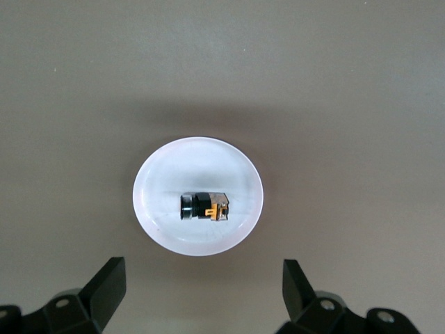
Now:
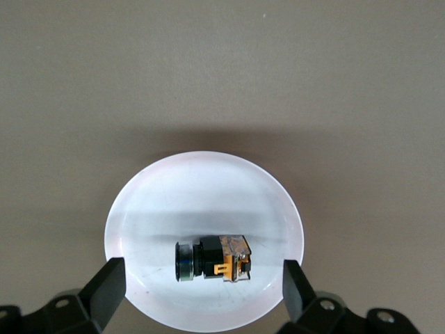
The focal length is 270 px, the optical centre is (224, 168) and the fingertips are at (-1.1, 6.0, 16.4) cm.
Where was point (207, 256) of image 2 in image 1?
[201, 204]
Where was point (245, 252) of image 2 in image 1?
[225, 202]
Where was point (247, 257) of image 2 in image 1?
[226, 205]
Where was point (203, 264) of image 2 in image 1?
[198, 209]
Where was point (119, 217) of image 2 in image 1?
[142, 178]
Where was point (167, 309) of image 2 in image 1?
[172, 241]
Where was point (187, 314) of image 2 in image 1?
[185, 244]
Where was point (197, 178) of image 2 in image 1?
[196, 153]
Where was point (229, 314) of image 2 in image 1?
[212, 245]
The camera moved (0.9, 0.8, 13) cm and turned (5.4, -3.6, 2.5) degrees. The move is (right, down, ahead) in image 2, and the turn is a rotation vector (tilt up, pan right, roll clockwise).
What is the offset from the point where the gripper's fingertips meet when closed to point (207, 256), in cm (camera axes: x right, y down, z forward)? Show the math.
Same point in image 1: (201, 204)
Lens distortion: small
With the camera's turn undone = (201, 204) rotated by (-5.4, 3.6, -2.5) degrees = (220, 231)
Parallax in y = 231 − 256 = -25 px
Pixels from centre = 231 − 168 = 63 px
Depth = (focal length × move down − pixels from centre × move ahead) ÷ parallax = (270 × 0.8 − 63 × 13) ÷ (-25) = (216 − 819) ÷ (-25) = -603 ÷ (-25) = 24.1 cm
Right of the camera = (x − centre x) × depth ÷ focal length = (207 − 224) × 24.1 ÷ 270 = -1.5 cm
Down from the camera = (y − centre y) × depth ÷ focal length = (256 − 168) × 24.1 ÷ 270 = 7.9 cm
From the fingertips = (right, down, depth) − fingertips = (-1.5, 7.9, 24.1) − (-1.1, 6.0, 16.4) = (-0.4, 1.9, 7.7) cm
Between the fingers? no
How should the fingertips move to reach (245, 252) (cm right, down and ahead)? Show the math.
Same point in image 1: (225, 202)
Lens distortion: small
With the camera's turn undone = (225, 202) rotated by (-5.4, 3.6, -2.5) degrees = (244, 228)
Parallax in y = 228 − 252 = -24 px
Pixels from centre = 228 − 168 = 60 px
Depth = (focal length × move down − pixels from centre × move ahead) ÷ parallax = (270 × 0.8 − 60 × 13) ÷ (-24) = (216 − 780) ÷ (-24) = -564 ÷ (-24) = 23.5 cm
Right of the camera = (x − centre x) × depth ÷ focal length = (245 − 224) × 23.5 ÷ 270 = 1.8 cm
Down from the camera = (y − centre y) × depth ÷ focal length = (252 − 168) × 23.5 ÷ 270 = 7.3 cm
From the fingertips = (right, down, depth) − fingertips = (1.8, 7.3, 23.5) − (-1.1, 6.0, 16.4) = (2.9, 1.3, 7.1) cm
Between the fingers? no
